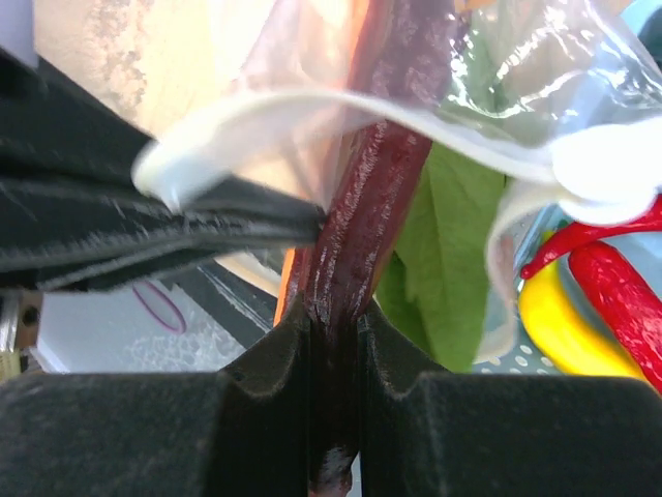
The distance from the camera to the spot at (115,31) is 0.46 meters.
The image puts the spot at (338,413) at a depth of 0.11 meters.
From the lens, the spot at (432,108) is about 0.11 meters away.
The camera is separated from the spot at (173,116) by 0.45 meters.
